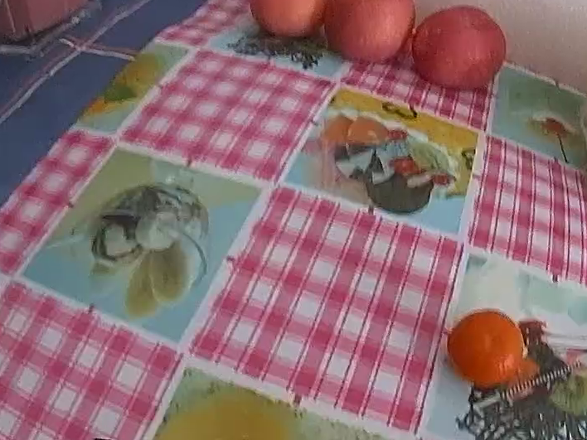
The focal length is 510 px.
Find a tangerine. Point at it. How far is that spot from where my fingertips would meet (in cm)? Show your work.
Where the fingertips would meet: pixel (336, 426), depth ≈ 13.1 cm
Tangerine: pixel (487, 348), depth ≈ 24.0 cm
Ahead = object depth − fingertip depth = 24.0 − 13.1 = 10.9 cm
Right of the fingertips ≈ 7.3 cm
Down from the fingertips ≈ -0.8 cm
Straight-line distance = √(ahead² + right² + down²) = √(10.9² + 7.3² + (-0.8)²) = 13.1 cm
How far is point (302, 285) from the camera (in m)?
0.279
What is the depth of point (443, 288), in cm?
28.8
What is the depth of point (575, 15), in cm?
37.9
